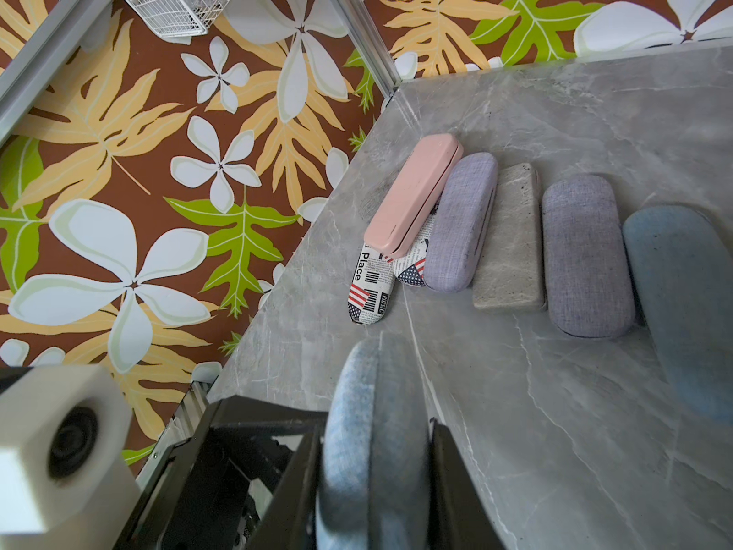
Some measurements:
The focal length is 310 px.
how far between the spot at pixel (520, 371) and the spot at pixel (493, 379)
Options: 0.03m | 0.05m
0.03m

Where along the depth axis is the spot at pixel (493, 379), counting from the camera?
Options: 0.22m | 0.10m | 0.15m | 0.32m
0.32m

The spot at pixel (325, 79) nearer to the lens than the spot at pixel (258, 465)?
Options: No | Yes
No

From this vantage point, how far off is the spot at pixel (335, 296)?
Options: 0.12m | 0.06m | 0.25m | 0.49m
0.49m

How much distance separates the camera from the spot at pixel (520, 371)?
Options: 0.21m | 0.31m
0.31m

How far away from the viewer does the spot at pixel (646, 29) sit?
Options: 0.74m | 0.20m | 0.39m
0.39m

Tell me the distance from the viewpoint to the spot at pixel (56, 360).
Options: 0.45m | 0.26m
0.45m

